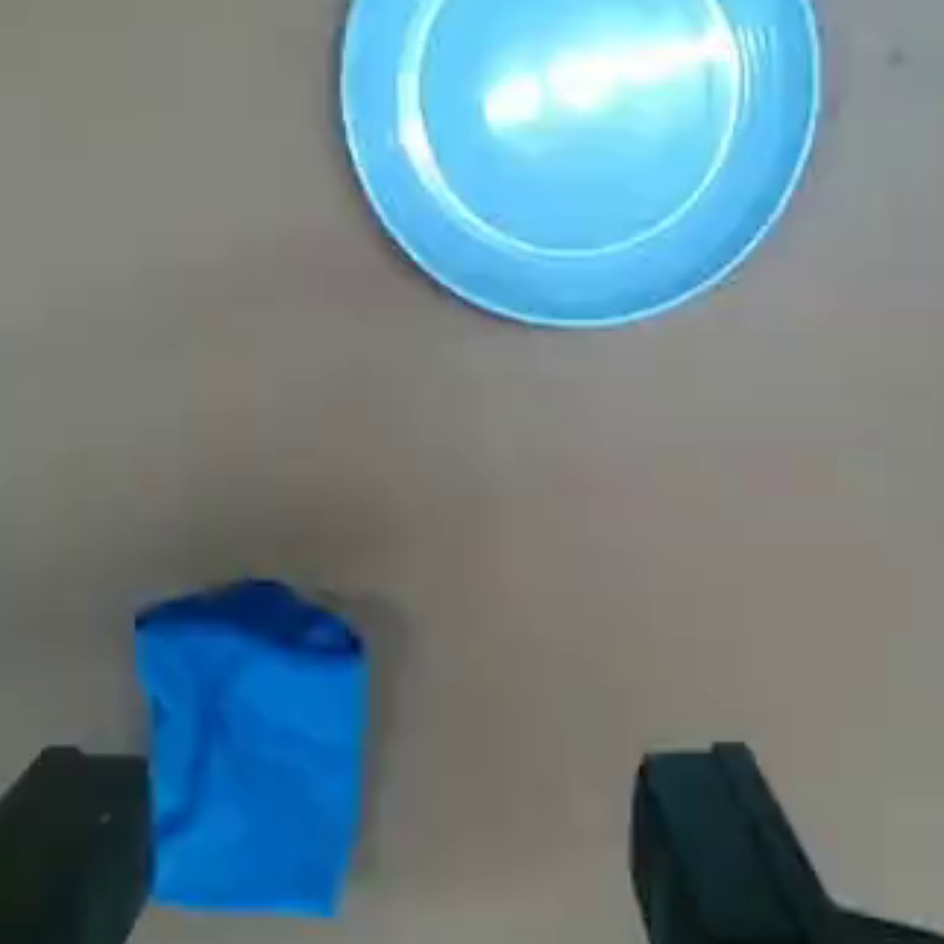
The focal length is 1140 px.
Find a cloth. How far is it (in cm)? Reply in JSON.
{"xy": [253, 749], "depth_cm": 50.2}
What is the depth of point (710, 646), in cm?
54.4
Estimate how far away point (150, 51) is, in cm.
48.2
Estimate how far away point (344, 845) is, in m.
0.52
